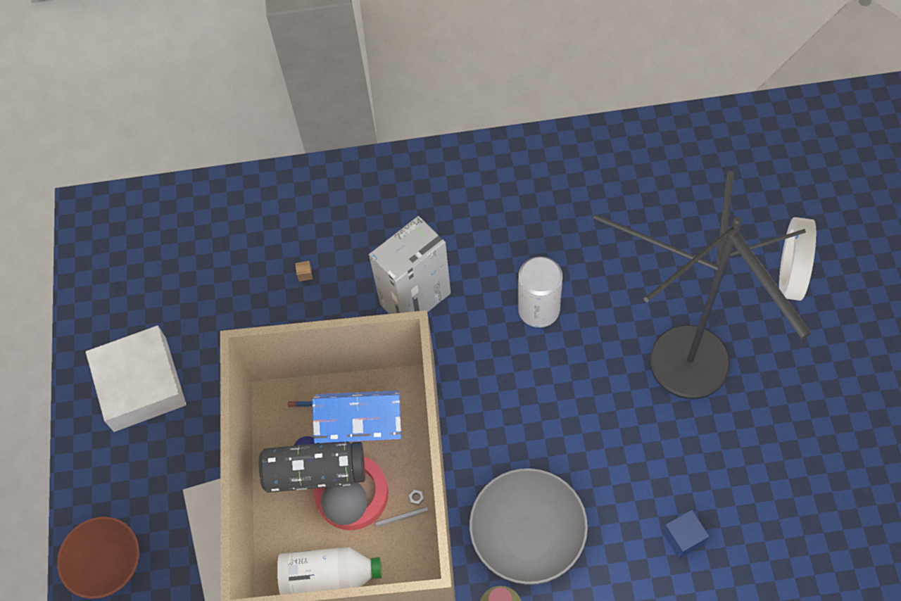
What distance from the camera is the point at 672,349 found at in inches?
72.31

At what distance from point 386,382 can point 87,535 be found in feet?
1.63

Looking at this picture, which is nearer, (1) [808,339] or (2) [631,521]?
(2) [631,521]

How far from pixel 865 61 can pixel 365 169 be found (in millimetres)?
1284

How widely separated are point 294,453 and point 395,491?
190 mm

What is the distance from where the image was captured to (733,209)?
195.7 centimetres

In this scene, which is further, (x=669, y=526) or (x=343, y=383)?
(x=343, y=383)

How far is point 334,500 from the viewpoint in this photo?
5.501 feet

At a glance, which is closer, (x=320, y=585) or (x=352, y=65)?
(x=320, y=585)

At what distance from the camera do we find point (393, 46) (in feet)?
10.86

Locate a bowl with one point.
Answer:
[528,526]

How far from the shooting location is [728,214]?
158.5 cm

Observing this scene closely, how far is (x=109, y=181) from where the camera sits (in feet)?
6.69

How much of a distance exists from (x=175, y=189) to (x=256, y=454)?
509 mm

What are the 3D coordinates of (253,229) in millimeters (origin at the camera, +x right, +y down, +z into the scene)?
(-329, -118, 1983)

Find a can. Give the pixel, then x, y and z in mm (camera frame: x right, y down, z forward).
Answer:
(539, 291), at (133, -13, 1771)

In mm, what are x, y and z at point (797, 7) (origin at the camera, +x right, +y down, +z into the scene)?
(967, -818, 3305)

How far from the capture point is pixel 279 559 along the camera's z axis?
1.67 meters

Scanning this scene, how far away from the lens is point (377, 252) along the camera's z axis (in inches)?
69.12
